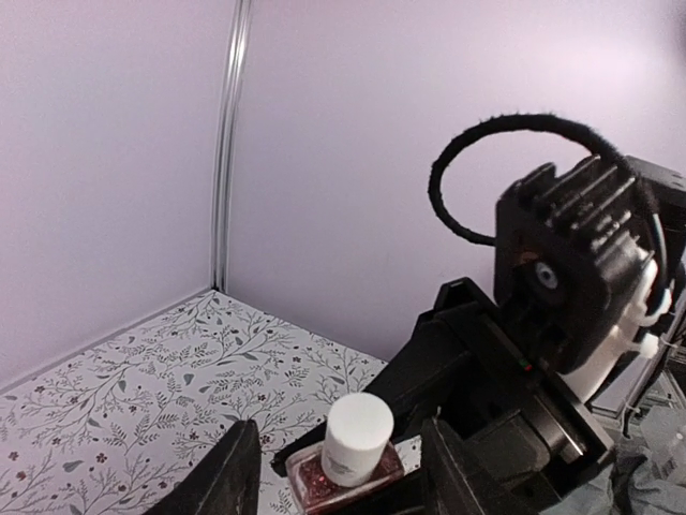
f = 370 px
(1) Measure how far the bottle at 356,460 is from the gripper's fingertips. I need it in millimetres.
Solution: 13
